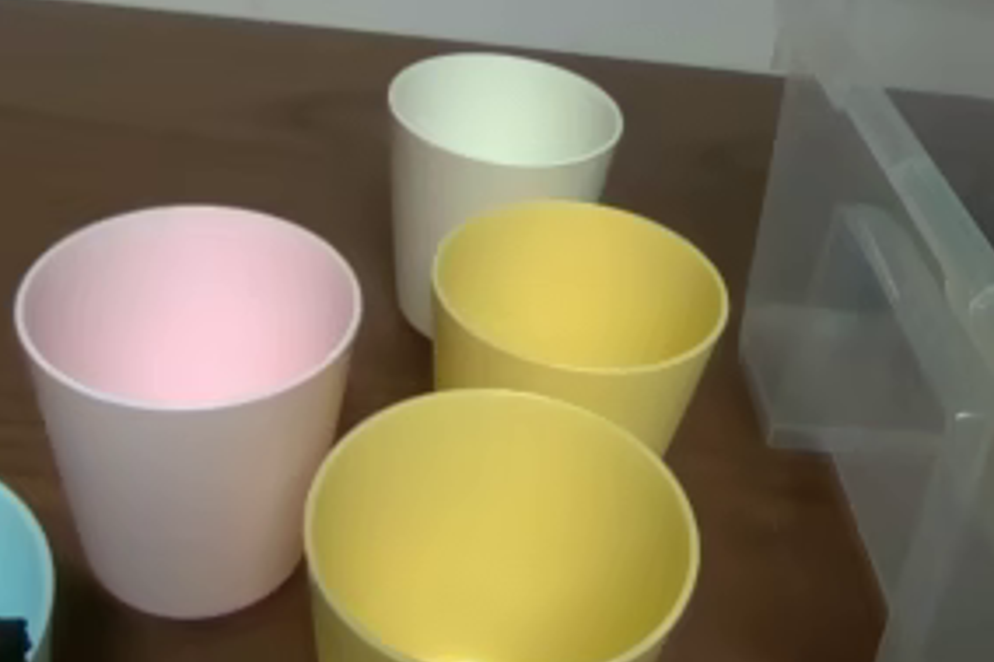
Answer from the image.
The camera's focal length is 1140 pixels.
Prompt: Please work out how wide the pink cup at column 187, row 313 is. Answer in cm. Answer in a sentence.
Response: The breadth of the pink cup at column 187, row 313 is about 6.2 centimetres.

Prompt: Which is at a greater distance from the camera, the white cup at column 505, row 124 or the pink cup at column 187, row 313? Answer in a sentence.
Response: Of the white cup at column 505, row 124 and the pink cup at column 187, row 313, the camera is farther from the white cup.

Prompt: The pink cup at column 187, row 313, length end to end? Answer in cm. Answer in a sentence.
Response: Judging from the image, the pink cup at column 187, row 313 is about 10.0 centimetres long.

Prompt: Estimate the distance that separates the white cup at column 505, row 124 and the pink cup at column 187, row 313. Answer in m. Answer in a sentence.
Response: The 3D distance between the white cup at column 505, row 124 and the pink cup at column 187, row 313 comes to 0.137 metres.

